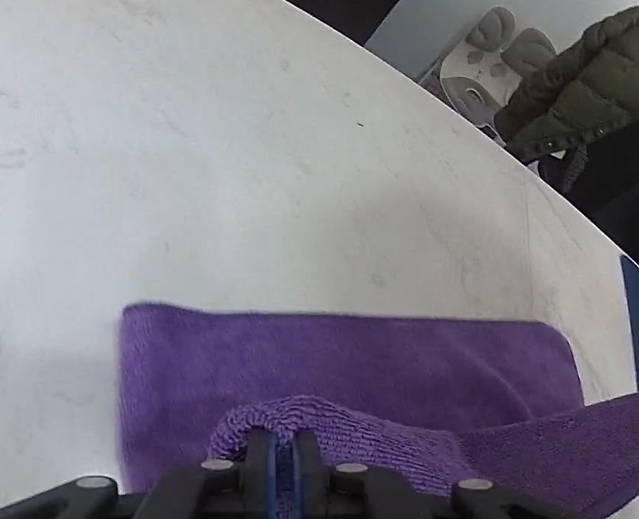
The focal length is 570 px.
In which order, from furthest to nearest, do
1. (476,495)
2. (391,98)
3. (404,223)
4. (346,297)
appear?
1. (391,98)
2. (404,223)
3. (346,297)
4. (476,495)

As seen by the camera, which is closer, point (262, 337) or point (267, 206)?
point (262, 337)

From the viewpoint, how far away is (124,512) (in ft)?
0.285

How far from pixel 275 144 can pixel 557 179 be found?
3.099 feet

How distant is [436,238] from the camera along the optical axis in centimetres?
40.7

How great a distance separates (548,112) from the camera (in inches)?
43.03

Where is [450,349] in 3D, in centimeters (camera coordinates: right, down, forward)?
(8.2, 5.5, 34.6)

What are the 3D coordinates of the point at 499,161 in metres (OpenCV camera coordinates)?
(0.174, -0.096, 0.524)

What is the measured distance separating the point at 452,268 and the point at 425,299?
0.045m

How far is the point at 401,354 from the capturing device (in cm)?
32.4

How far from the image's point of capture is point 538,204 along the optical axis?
1.716 ft

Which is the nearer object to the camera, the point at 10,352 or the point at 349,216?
the point at 10,352

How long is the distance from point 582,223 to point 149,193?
458 millimetres

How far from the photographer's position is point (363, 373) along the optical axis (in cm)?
30.4

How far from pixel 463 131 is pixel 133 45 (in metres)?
0.308

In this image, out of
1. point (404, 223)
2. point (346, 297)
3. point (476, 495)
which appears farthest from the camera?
point (404, 223)

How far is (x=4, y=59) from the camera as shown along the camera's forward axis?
291 mm

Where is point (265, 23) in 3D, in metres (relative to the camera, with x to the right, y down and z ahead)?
(-0.042, -0.197, 0.442)

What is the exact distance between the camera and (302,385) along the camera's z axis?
0.280 meters

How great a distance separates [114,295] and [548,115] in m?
1.062

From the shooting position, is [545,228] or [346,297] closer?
[346,297]

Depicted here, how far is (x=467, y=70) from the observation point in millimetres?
1885

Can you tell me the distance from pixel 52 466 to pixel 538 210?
1.542 feet
